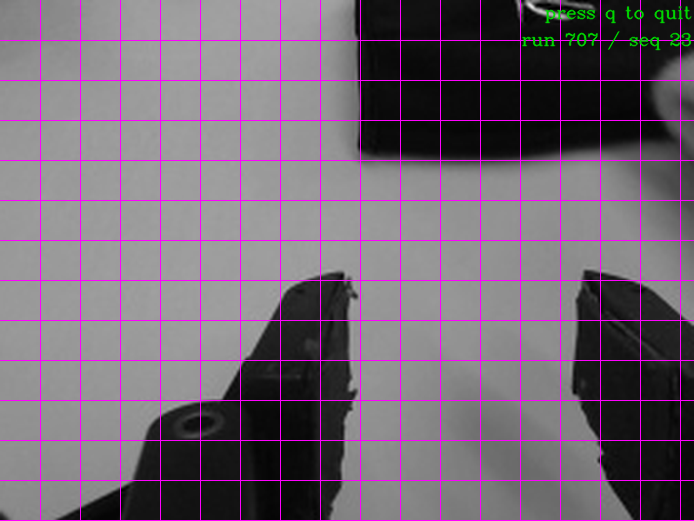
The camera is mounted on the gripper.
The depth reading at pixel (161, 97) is 0.220 metres.
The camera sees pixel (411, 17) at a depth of 0.206 metres.
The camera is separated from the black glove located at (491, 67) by 0.183 metres.
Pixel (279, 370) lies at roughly 0.073 metres from the camera.
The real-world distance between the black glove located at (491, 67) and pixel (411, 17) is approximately 0.040 metres.
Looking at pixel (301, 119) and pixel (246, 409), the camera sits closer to pixel (246, 409).
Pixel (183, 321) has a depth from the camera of 0.168 metres.
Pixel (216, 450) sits 0.065 metres from the camera.
